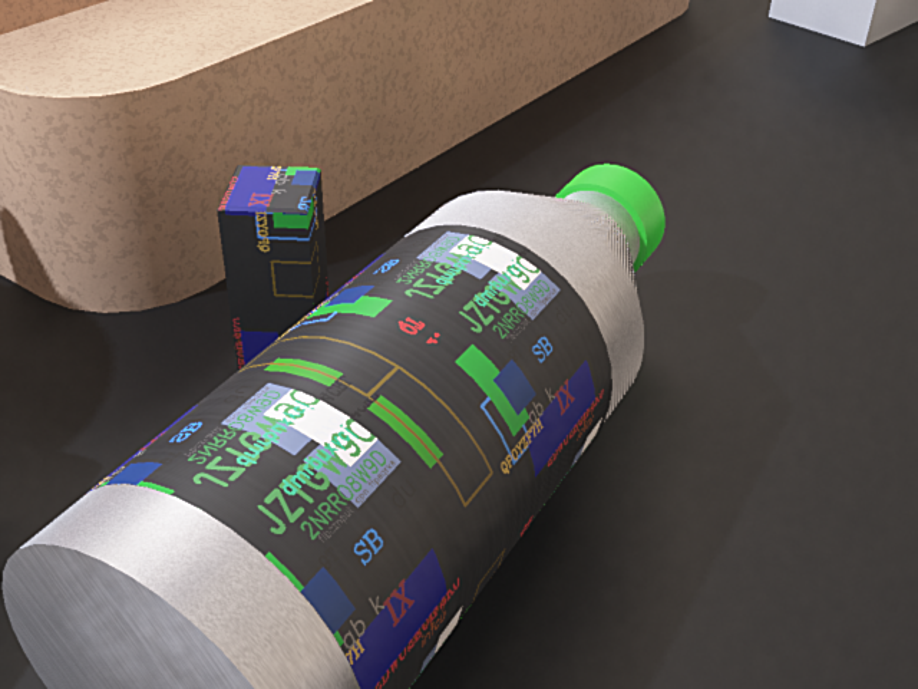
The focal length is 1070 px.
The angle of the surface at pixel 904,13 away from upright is 0 degrees.
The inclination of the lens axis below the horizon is 37 degrees.
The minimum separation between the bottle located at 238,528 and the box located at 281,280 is 1.6 centimeters.
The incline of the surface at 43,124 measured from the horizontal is 90 degrees.
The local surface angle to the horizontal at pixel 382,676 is 81 degrees.
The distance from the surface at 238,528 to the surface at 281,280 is 11.4 centimeters.
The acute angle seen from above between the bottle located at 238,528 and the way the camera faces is 29 degrees.
